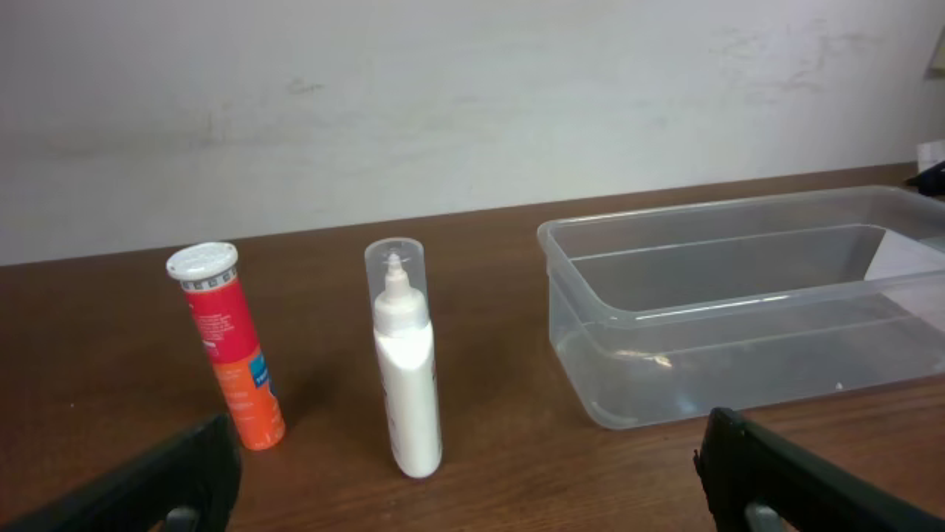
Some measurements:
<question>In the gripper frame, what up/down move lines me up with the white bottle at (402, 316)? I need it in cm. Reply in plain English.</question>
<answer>The up/down offset of the white bottle at (402, 316) from the tool axis, in the gripper frame, is 5.5 cm down.</answer>
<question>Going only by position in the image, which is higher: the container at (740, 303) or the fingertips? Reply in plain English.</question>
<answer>The container at (740, 303) is higher in the image.</answer>
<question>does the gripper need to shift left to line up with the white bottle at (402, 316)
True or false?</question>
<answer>True</answer>
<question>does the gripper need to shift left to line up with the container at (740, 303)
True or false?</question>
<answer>False</answer>
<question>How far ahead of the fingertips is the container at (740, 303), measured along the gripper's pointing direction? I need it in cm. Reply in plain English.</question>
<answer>Depth-wise, along the approach, the container at (740, 303) lies in front of the fingers by 16.1 cm.</answer>
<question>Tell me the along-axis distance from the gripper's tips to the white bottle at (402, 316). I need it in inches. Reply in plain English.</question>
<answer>Ignoring sideways offset, the white bottle at (402, 316) is ahead of the fingertips along the gripper's axis by 5.2 in.</answer>
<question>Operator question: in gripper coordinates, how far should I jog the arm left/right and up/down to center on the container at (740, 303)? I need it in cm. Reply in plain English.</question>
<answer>To line the gripper up with the container at (740, 303) in its own frame, it should move 15.0 cm right and 6.4 cm down.</answer>
